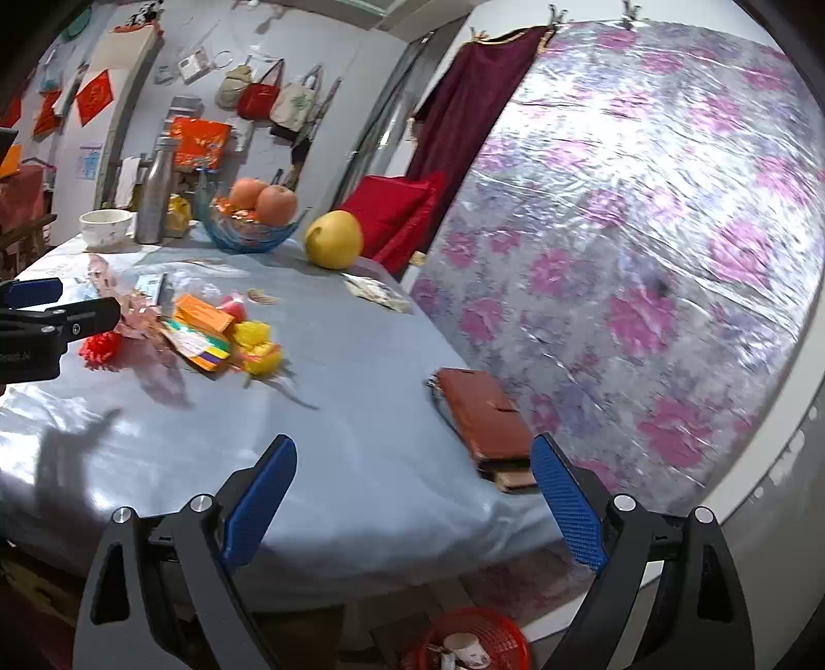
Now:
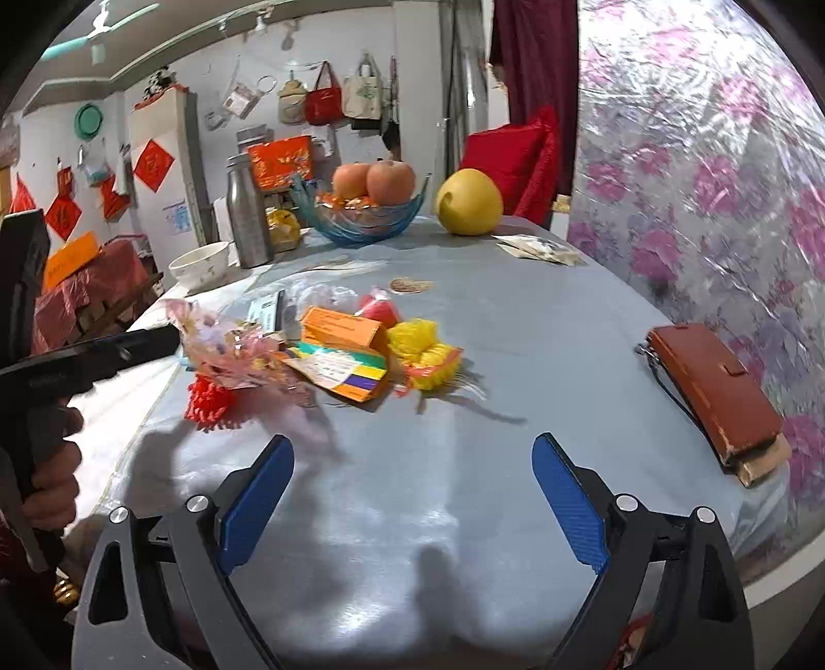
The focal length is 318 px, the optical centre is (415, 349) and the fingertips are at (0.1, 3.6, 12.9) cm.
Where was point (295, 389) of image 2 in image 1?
[163, 352]
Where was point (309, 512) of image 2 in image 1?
[159, 437]
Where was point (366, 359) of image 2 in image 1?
[216, 343]
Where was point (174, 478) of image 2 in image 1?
[64, 399]
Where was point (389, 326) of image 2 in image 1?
[238, 321]
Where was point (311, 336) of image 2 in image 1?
[180, 316]
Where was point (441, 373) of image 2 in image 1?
[265, 363]
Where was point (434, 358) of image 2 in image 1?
[263, 350]
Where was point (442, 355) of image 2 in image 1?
[268, 349]
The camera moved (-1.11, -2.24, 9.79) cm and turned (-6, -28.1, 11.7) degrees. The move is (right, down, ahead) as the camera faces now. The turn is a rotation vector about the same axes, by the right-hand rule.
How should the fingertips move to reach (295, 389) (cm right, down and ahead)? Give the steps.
In image 1: (163, 352)
Lens distortion: too large to triangulate
Estimated depth ≈ 24.6 cm
Right of the camera ≈ -9.9 cm
Down from the camera ≈ 3.3 cm
Offset = (right, down, depth) - fingertips = (-9.9, 3.3, 24.6) - (0.1, 3.6, 12.9) = (-10.0, -0.3, 11.7) cm
Between the fingers? no
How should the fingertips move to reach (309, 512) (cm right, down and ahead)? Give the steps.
In image 1: (159, 437)
Lens distortion: too large to triangulate
Estimated depth ≈ 16.7 cm
Right of the camera ≈ -6.5 cm
Down from the camera ≈ 9.9 cm
Offset = (right, down, depth) - fingertips = (-6.5, 9.9, 16.7) - (0.1, 3.6, 12.9) = (-6.6, 6.3, 3.8) cm
Between the fingers? no
